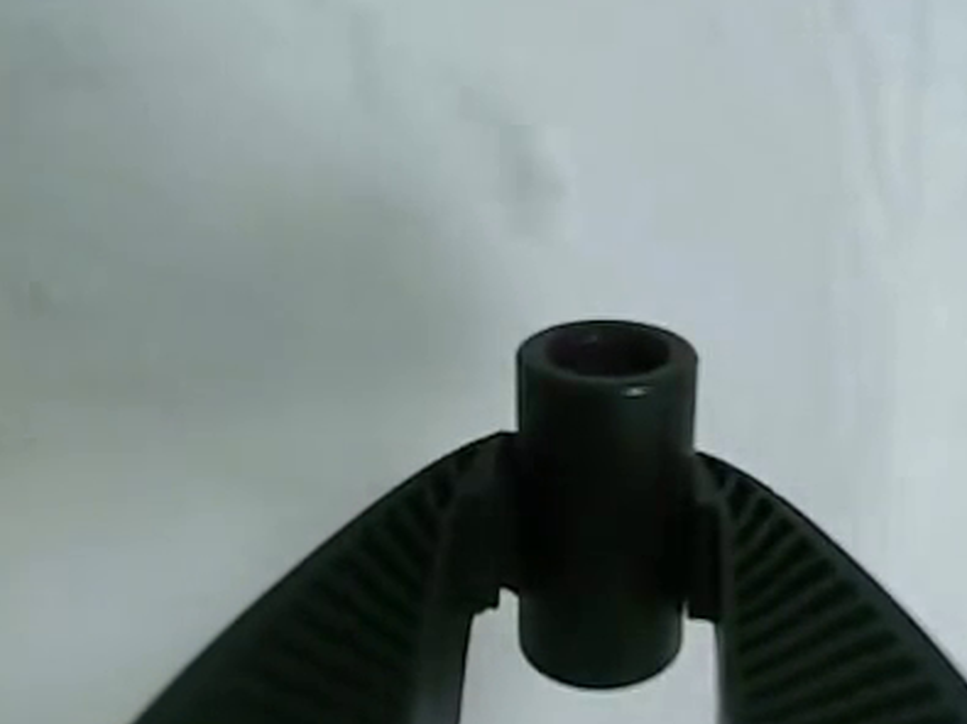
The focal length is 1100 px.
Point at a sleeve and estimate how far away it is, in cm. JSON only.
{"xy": [605, 431], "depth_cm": 11.4}
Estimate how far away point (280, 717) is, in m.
0.086
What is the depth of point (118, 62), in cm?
16.1
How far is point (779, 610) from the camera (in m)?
0.101
